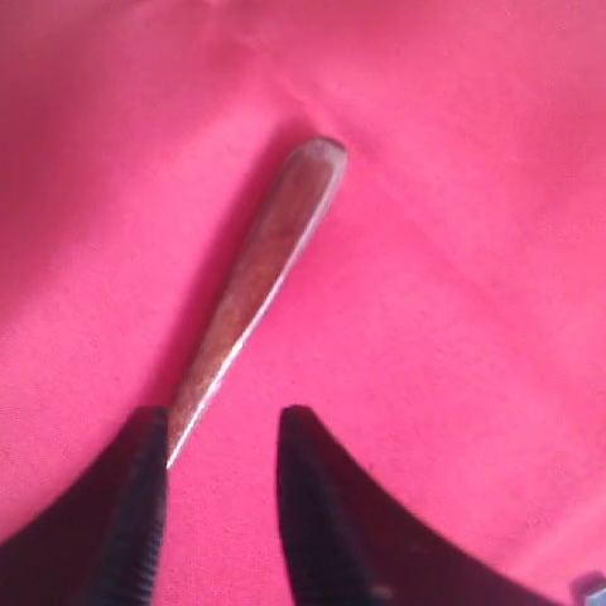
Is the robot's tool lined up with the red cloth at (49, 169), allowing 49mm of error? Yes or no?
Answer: no
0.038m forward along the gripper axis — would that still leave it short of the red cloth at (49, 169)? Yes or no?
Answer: yes
